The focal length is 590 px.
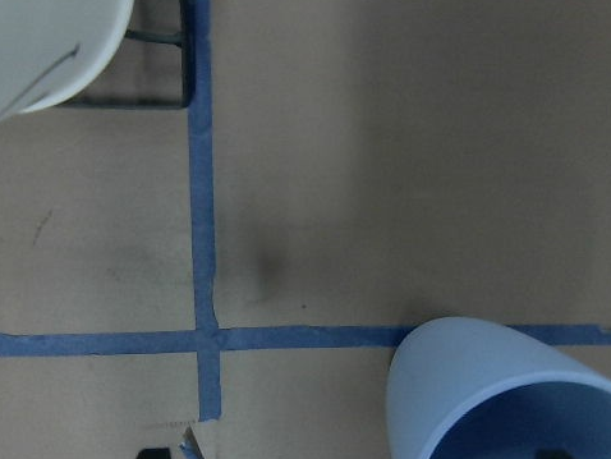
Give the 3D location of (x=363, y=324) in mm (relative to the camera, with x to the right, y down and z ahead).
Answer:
(26, 42, 263)

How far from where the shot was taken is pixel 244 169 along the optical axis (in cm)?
25.3

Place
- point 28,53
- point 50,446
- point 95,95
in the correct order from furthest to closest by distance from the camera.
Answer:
point 50,446 → point 95,95 → point 28,53

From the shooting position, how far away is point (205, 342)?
0.858ft

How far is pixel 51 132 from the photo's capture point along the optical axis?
249mm

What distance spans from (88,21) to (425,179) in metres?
0.152

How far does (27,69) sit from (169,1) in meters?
0.119

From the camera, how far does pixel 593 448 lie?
20.7 cm

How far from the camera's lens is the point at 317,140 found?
25.3 centimetres

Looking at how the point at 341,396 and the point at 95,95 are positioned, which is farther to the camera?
the point at 341,396

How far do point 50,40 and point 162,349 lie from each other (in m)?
0.158

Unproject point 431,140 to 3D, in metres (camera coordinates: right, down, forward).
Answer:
(0.054, -0.038, 0.254)

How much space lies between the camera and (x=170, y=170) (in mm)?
252

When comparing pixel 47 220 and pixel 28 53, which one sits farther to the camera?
pixel 47 220

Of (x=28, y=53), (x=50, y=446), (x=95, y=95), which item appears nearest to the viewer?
(x=28, y=53)

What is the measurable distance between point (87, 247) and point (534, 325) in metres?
0.201

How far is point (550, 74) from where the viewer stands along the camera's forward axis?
253mm

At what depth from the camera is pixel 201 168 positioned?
0.828 feet

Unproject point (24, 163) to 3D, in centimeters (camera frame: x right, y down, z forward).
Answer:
(-11.8, -2.8, 25.0)

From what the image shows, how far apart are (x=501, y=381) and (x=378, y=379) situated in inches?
3.91

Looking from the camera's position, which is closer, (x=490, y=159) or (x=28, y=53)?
(x=28, y=53)

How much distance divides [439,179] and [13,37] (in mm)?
180

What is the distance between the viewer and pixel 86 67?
0.550 ft
